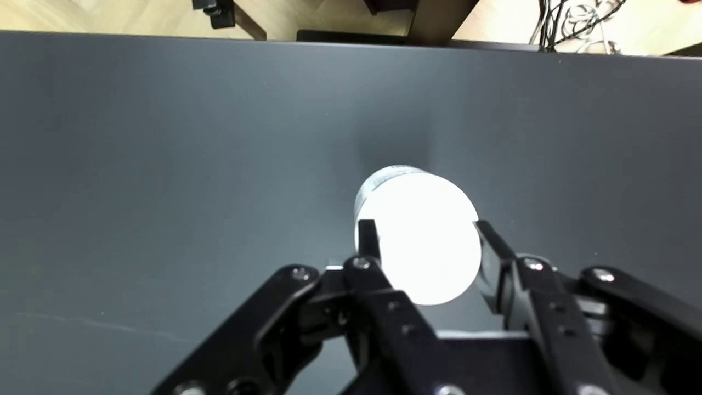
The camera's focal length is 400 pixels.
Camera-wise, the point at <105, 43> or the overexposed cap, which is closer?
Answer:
The overexposed cap
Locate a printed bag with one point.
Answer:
No printed bag visible
